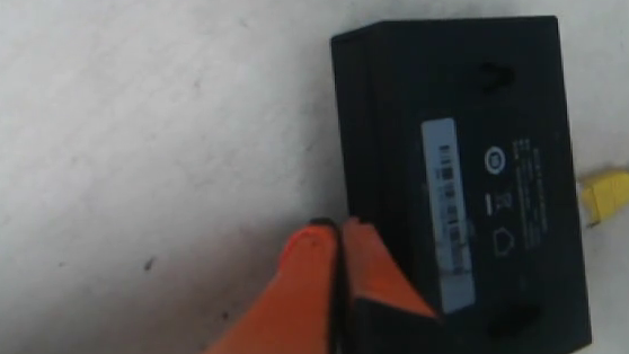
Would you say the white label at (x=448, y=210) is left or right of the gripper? right
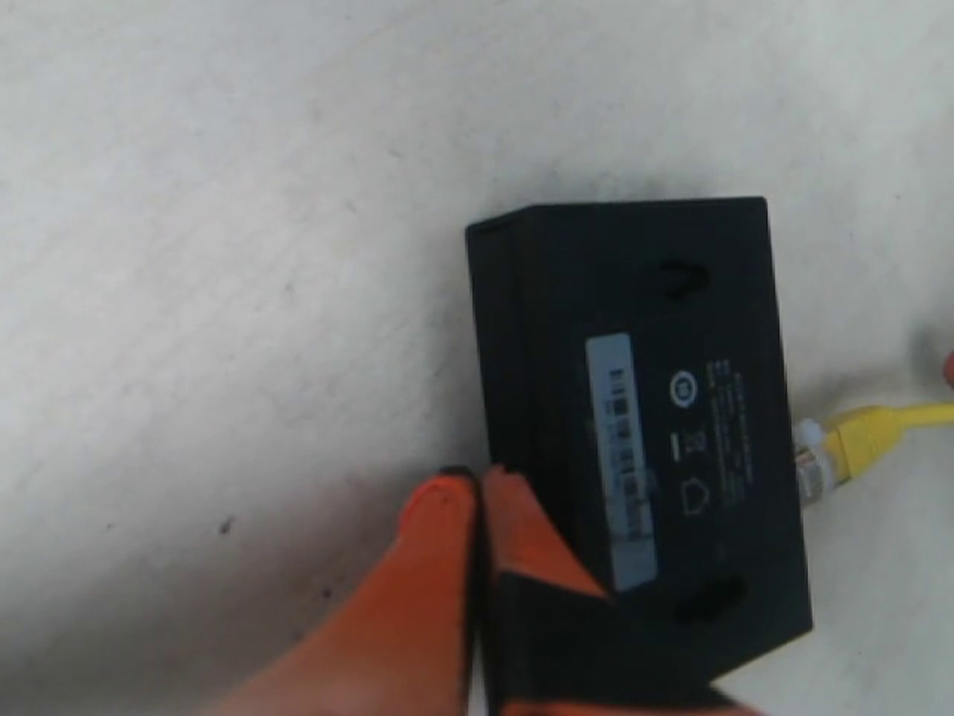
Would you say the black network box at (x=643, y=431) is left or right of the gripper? right
